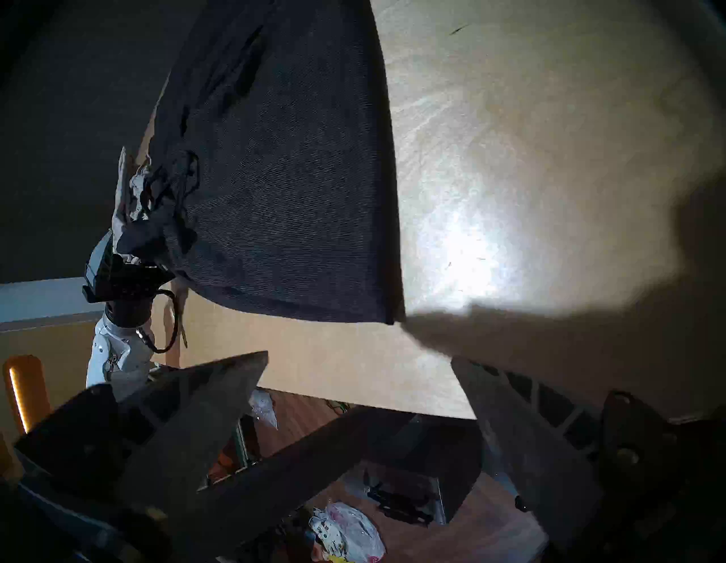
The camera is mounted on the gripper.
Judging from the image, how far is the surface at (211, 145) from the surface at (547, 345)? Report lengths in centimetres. I get 35.4 centimeters.
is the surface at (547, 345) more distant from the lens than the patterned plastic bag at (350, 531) No.
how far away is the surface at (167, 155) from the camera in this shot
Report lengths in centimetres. Roughly 37.7 centimeters from the viewpoint.
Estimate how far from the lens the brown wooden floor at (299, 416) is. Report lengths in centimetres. Roughly 154.8 centimeters from the viewpoint.
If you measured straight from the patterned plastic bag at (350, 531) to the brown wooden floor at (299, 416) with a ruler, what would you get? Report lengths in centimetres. Roughly 67.7 centimeters in a straight line.
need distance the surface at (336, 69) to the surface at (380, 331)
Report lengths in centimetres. Looks like 16.6 centimeters.
